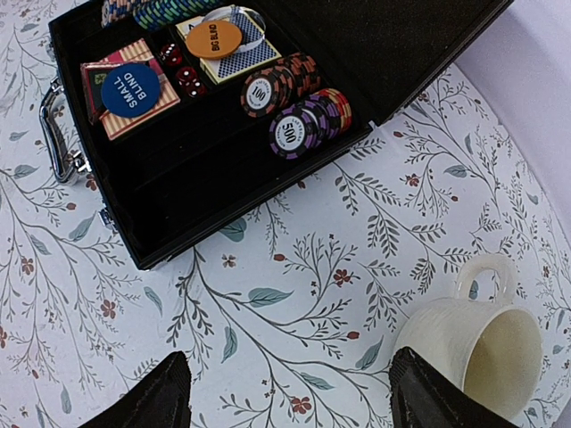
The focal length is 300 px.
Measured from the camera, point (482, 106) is 12.3 in away.
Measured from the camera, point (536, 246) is 10.8 in away.
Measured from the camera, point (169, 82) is 9.0 in away.
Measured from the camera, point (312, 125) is 8.5 in away.
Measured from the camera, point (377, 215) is 9.8 in away.
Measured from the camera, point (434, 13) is 6.5 in away.
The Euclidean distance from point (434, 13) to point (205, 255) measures 9.6 in.
